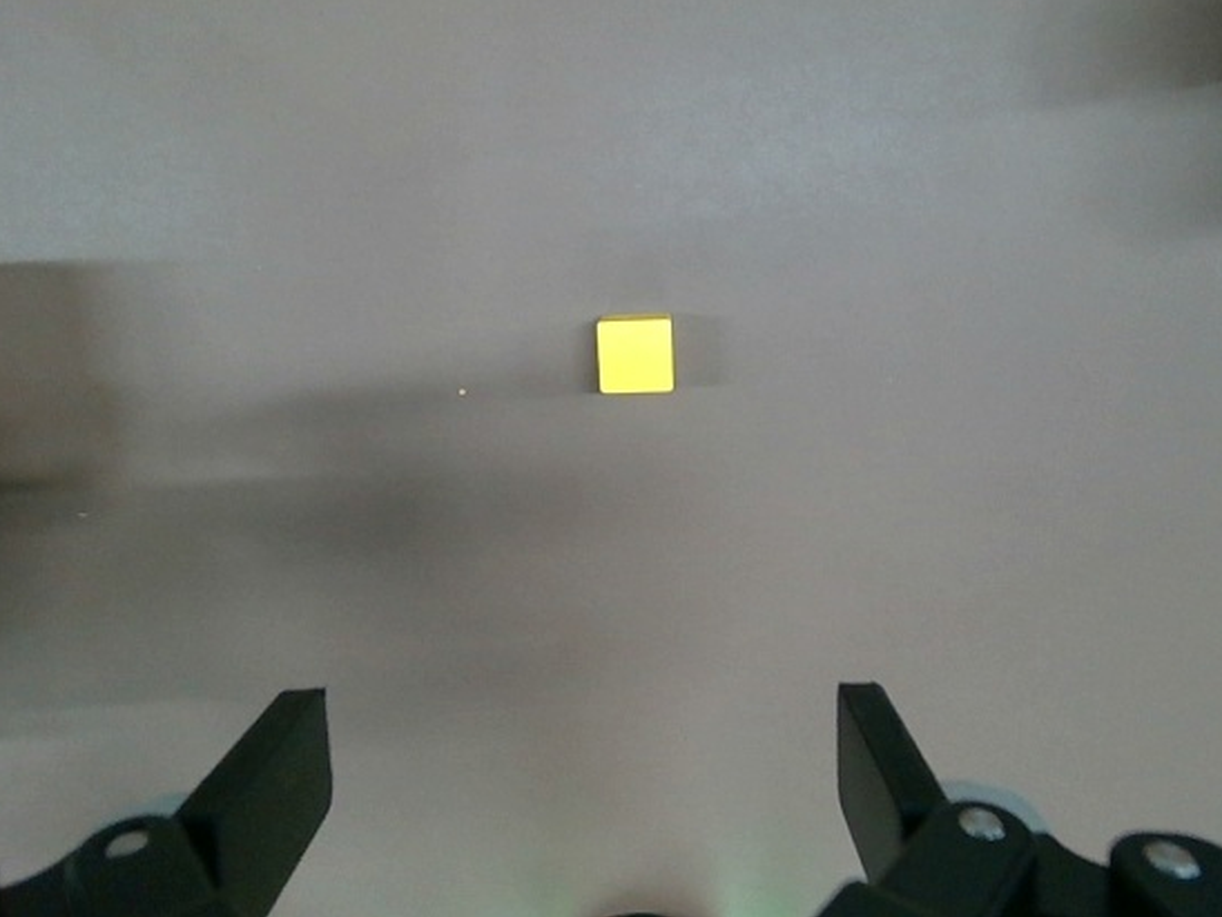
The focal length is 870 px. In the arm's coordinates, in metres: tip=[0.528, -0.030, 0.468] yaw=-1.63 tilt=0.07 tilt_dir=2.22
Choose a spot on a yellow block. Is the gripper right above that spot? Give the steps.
Yellow block: pixel (632, 344)
Where the gripper would land: (650, 376)
Gap right in the image ≈ -0.012 m
Gap up in the image ≈ 0.021 m
Image right, in the arm's axes = (cos(yaw), sin(yaw)) = (cos(-1.63), sin(-1.63)) = (-0.059, -0.998)
Image up, in the arm's axes = (-sin(yaw), cos(yaw)) = (0.998, -0.059)
Move = gap right × image right + gap up × image up = -0.012 × (-0.059, -0.998) + 0.021 × (0.998, -0.059) = (0.022, 0.011) m
Goal = tip + move = (0.528, -0.030) + (0.022, 0.011) = (0.550, -0.019) m
Length of the move = √(0.022² + 0.011²) = 0.025 m
Lined up (within 0.02 m)? 0.025 ≥ 0.02, so no
